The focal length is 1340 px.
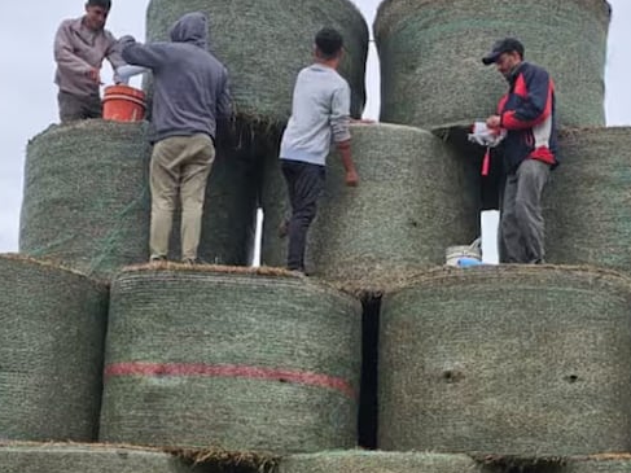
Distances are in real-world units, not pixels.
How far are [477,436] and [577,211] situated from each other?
77.3 inches

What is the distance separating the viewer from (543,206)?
7.74 m

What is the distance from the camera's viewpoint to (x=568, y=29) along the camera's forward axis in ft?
27.0

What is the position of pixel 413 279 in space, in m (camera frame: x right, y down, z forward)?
(0.49, 0.21, 6.67)

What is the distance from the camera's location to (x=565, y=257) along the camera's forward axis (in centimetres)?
759

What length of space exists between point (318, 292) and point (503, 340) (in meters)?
0.94

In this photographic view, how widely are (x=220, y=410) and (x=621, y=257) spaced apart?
2.58 m

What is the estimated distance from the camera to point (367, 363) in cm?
710

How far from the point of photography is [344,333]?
262 inches

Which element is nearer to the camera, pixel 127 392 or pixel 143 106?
pixel 127 392

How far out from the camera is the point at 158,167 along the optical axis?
7.56m

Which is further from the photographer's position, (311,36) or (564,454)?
(311,36)

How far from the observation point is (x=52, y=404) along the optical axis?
6551 millimetres

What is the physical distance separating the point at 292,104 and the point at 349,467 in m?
2.76

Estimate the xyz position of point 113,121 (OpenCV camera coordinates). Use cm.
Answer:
(-118, -68, 791)

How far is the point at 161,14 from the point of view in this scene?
842 centimetres

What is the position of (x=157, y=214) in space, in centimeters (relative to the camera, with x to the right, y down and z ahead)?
(-88, -12, 748)

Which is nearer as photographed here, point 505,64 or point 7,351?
point 7,351

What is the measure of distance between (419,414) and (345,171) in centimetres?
178

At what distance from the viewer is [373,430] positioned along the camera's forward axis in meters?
6.98

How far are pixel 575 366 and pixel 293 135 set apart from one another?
87.1 inches
